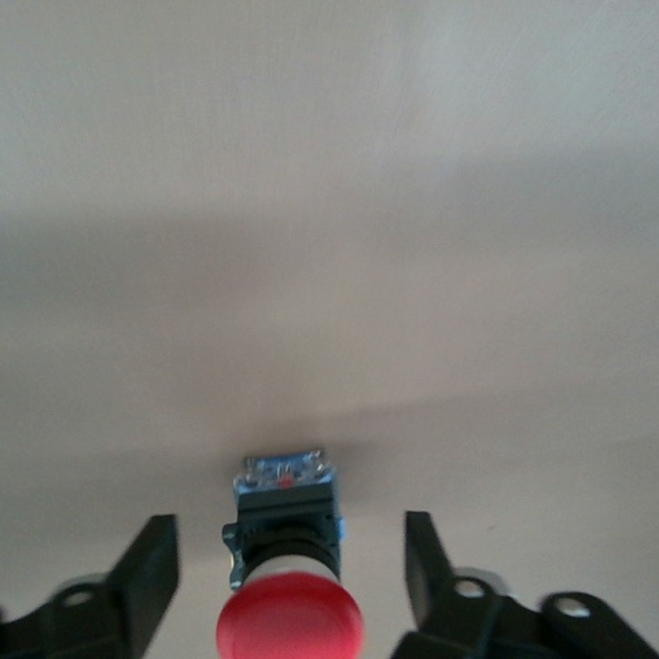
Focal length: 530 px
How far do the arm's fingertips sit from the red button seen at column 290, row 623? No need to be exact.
3 cm
